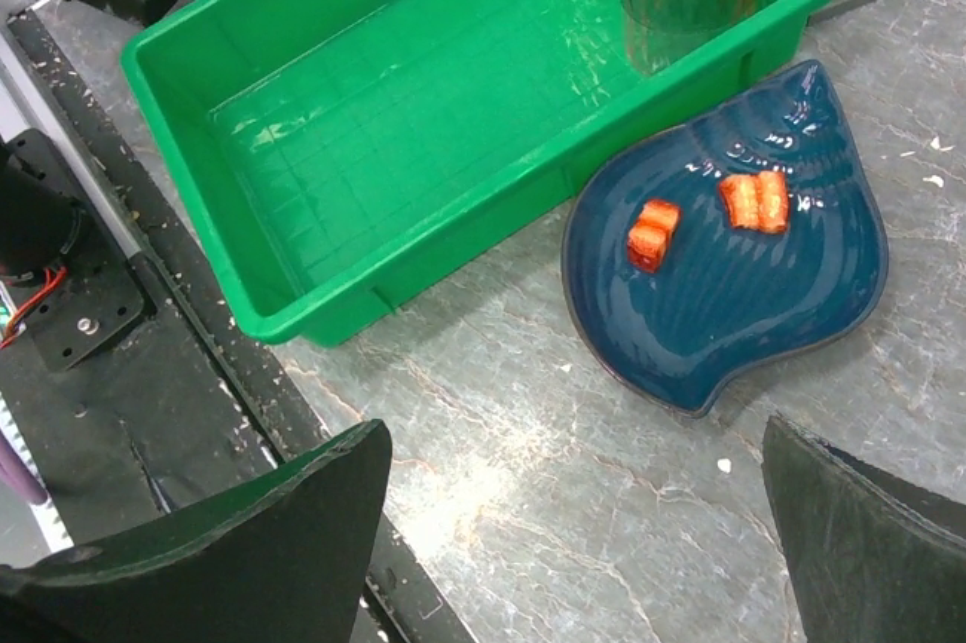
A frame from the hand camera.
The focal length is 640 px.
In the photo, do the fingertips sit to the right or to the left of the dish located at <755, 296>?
left
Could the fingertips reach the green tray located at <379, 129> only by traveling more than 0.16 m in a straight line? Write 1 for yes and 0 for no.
1
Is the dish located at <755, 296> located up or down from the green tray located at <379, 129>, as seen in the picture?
down
